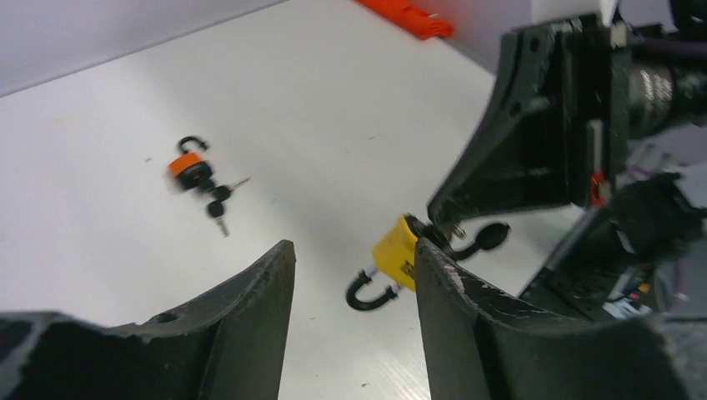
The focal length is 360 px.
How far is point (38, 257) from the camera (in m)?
0.406
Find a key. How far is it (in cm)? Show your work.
Position in the image: (214, 208)
Opposite edges: (211, 201), (228, 234)
Size in the image = sqrt((228 - 211)^2 + (234 - 201)^2) = 37 px
Real size: about 5.0 cm
Distance = focal length * real size / size in the image = 360 * 5.0 / 37 = 48.6 cm
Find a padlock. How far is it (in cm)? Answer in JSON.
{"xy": [190, 170], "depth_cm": 46.9}
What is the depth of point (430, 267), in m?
0.113
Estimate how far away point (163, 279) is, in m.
0.410
